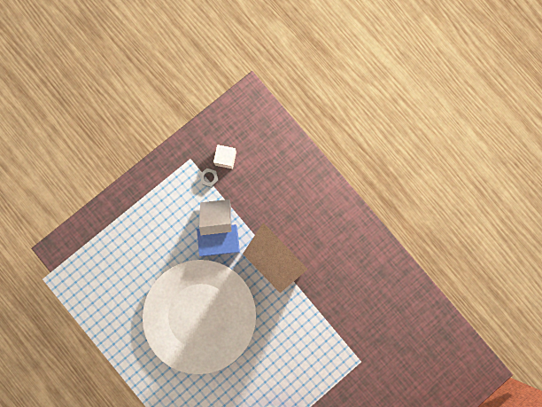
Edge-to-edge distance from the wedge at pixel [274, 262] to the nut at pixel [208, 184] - 0.134 m
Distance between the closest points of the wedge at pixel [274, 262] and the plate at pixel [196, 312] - 0.037 m
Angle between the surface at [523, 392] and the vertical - 0 degrees
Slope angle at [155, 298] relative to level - 19 degrees
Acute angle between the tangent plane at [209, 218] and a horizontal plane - 47 degrees
